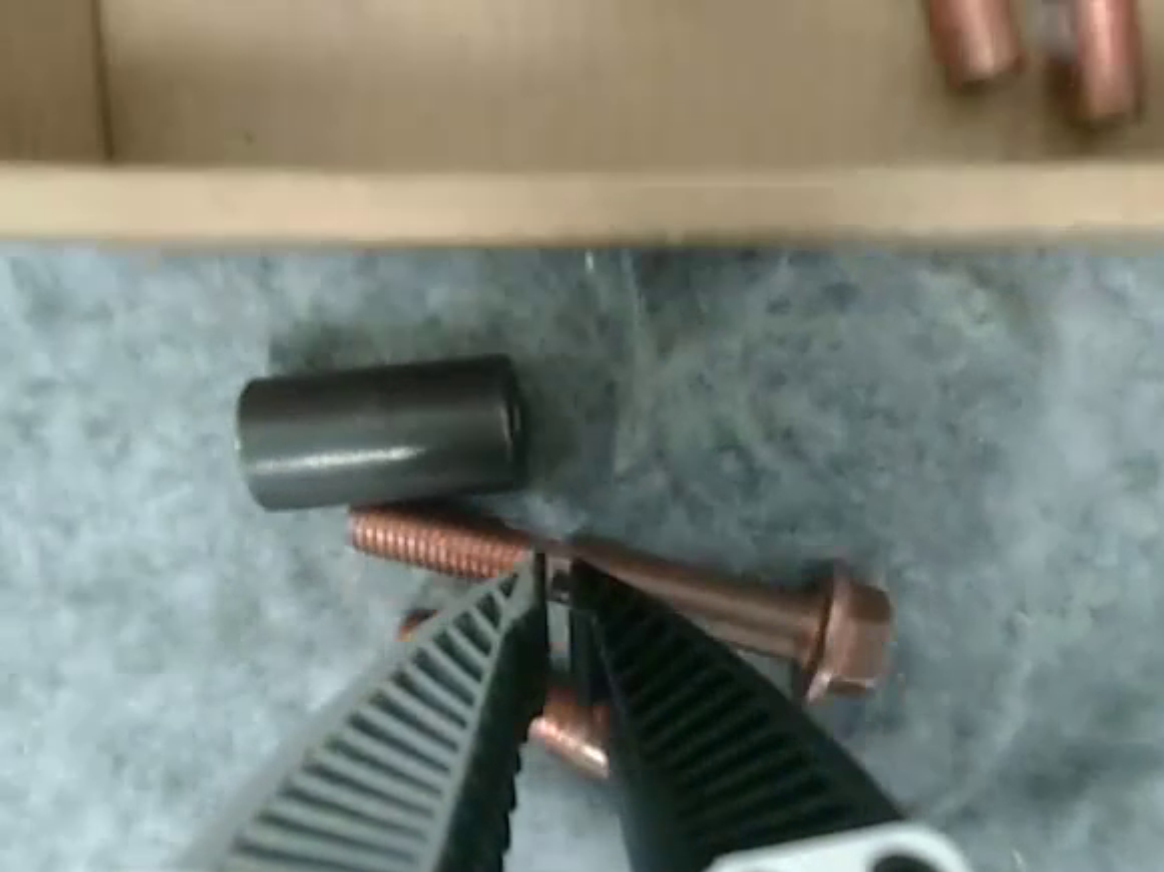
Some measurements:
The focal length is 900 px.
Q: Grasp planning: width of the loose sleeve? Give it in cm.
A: For the loose sleeve, the width is 1.9 centimetres.
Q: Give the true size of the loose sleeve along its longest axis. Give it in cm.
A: From one end to the other, the loose sleeve is roughly 4.0 centimetres.
